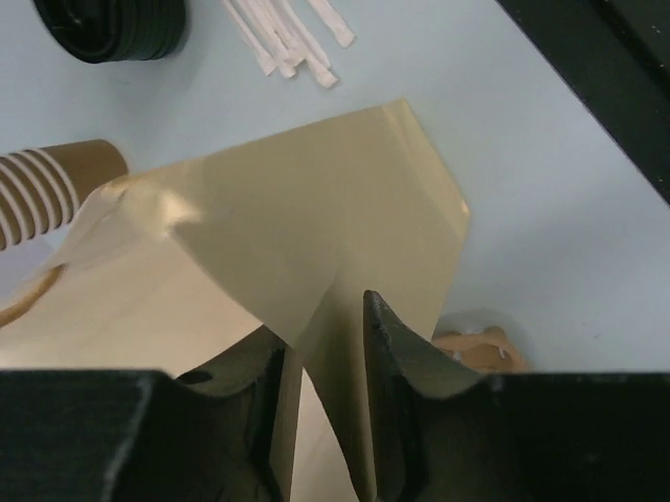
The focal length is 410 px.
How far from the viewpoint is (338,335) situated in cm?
13.7

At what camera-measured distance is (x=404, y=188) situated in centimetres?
24.7

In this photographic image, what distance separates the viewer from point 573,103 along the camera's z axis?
27.2cm

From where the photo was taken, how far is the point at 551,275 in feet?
1.092

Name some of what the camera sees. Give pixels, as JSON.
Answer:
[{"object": "bag", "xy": [293, 220]}]

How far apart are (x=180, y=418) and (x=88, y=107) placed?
1.841 feet

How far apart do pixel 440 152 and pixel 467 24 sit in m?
0.090

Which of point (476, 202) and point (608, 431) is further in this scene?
point (476, 202)

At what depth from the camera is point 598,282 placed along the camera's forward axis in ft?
1.046

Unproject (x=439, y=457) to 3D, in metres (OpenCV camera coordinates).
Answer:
(0.013, 0.027, 0.053)

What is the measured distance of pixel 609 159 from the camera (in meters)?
0.278

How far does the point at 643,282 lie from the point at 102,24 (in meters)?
0.467

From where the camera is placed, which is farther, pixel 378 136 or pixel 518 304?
pixel 518 304

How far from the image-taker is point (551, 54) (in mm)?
266

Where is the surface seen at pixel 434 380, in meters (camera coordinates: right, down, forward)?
(0.017, 0.022, 0.072)

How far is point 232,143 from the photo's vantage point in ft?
1.359

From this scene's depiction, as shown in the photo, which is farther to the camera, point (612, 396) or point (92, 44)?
point (92, 44)

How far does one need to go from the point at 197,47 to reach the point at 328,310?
0.348 meters
